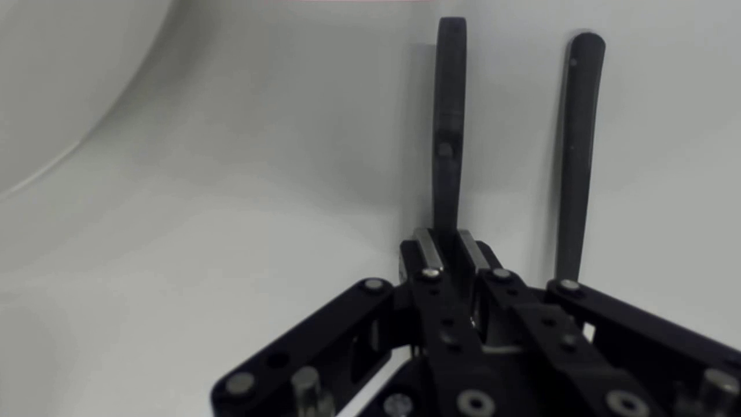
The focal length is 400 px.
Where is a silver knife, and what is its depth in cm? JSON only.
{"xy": [451, 87], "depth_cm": 14.9}
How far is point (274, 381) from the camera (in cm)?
8.0
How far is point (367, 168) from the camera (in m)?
0.160
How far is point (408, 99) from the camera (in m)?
0.157
